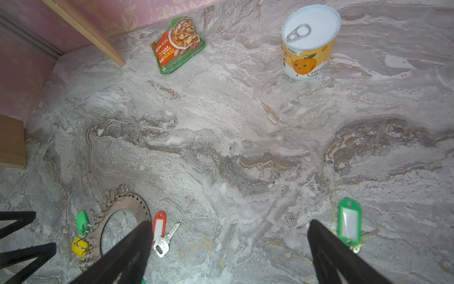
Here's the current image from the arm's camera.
Q1. Numbering the items starting from the image's left edge, which gets number 1, the yellow key at [79, 243] or the peach can at [311, 27]?
A) the yellow key
B) the peach can
A1. A

Q2. Suppose the yellow key at [79, 243] slid a tiny bit right within the picture. Would its on-screen distance from the oblong green plastic-tagged key at [349, 229] grow?
A) no
B) yes
A2. A

Q3. If pixel size alone were used to judge real size, would that method overestimate or underestimate the oblong green plastic-tagged key at [349, 229] relative to the yellow key at [79, 243]?
A) overestimate
B) underestimate
A3. A

Q4. Should someone who says the oblong green plastic-tagged key at [349, 229] appears left of the gripper in the wrist camera view be corrected?
A) yes
B) no
A4. A

Q5. Imagine walking toward the camera from a point far beyond both objects along its line of sight. Which would you reach first, the oblong green plastic-tagged key at [349, 229] or the yellow key at [79, 243]?
A) the oblong green plastic-tagged key
B) the yellow key
A5. B

